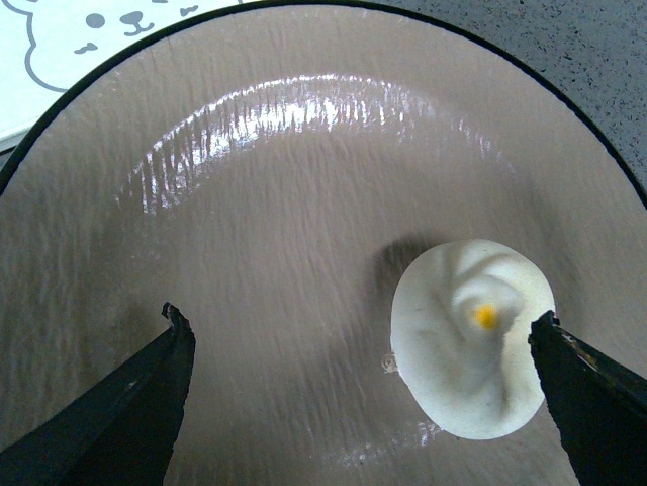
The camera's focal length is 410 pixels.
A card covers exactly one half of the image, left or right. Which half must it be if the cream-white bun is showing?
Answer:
left
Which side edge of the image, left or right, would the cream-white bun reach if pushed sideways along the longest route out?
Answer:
left
